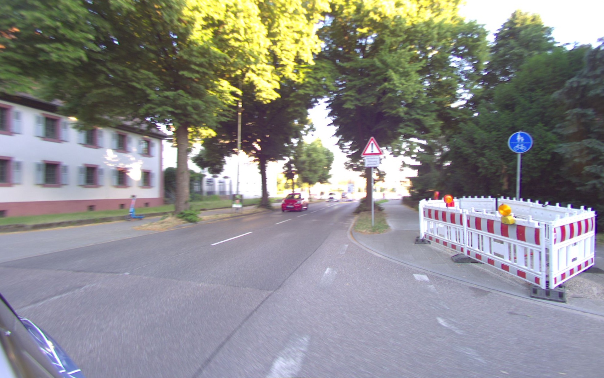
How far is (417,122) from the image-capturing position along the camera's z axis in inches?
701

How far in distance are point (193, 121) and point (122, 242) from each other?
6.33 meters

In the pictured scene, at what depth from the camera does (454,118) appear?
70.0ft

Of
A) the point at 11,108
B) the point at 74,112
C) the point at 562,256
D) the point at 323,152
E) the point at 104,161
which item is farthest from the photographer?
the point at 323,152

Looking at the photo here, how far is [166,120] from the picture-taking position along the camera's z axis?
511 inches

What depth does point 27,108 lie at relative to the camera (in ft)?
64.4

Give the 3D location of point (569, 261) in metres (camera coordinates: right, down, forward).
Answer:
(4.20, 1.11, 4.84)

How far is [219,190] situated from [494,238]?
1844 inches

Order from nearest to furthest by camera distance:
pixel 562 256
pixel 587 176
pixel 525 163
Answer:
1. pixel 562 256
2. pixel 587 176
3. pixel 525 163

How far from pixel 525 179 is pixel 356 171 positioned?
74.8 feet

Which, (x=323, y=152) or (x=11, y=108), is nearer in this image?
(x=11, y=108)

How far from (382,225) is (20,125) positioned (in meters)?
22.0

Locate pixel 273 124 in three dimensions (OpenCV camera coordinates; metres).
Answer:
(-2.20, -5.54, 28.46)

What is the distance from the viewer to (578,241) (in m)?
5.10

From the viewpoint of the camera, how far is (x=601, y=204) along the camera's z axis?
1001 centimetres

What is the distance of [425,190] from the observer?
43.3 m

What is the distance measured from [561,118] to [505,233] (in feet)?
27.9

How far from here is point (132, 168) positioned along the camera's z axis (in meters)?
28.4

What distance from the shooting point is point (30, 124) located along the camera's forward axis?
1985cm

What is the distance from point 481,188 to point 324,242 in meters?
8.00

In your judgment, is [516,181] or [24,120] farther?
[24,120]

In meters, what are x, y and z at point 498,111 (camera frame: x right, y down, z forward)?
(7.86, -2.91, 12.29)

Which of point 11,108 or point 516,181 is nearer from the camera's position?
point 516,181
